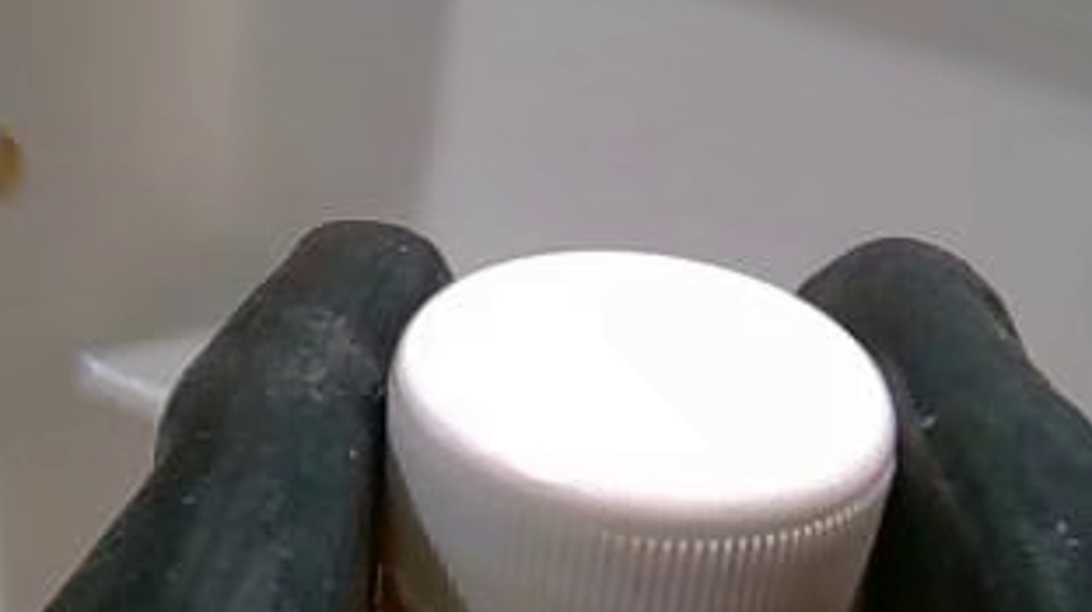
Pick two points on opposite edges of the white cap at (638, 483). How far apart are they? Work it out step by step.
Physical size: about 2.5 cm
Edge pixels: (393, 455), (879, 512)
Size in the image = sqrt((879 - 393)^2 + (512 - 455)^2) = 489 px
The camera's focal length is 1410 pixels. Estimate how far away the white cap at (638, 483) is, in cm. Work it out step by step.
Depth = focal length * physical size / size in the image = 1410 * 2.5 / 489 = 7.2 cm
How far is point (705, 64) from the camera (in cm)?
30.2
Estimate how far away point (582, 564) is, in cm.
6.8
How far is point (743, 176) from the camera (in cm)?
31.1
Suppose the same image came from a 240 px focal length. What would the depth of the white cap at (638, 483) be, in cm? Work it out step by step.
Depth = focal length * physical size / size in the image = 240 * 2.5 / 489 = 1.2 cm
